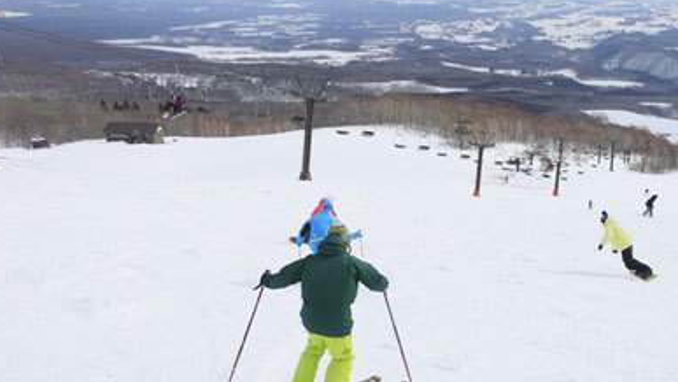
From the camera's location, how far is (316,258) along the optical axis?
5299 millimetres

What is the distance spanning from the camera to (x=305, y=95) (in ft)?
91.1

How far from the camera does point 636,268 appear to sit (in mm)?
11042

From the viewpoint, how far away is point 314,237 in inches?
314

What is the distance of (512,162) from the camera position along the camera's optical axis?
53.7 metres

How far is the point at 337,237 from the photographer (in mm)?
5244

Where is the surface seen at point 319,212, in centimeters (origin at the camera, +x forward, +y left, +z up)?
(823, 27, -30)

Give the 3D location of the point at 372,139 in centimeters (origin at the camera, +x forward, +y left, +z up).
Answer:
(5165, -284, 445)

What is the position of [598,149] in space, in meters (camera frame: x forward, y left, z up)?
(78.84, -33.41, 5.34)

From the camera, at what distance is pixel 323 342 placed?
547 cm

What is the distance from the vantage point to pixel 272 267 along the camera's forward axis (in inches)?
430

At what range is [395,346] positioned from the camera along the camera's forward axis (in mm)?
7444
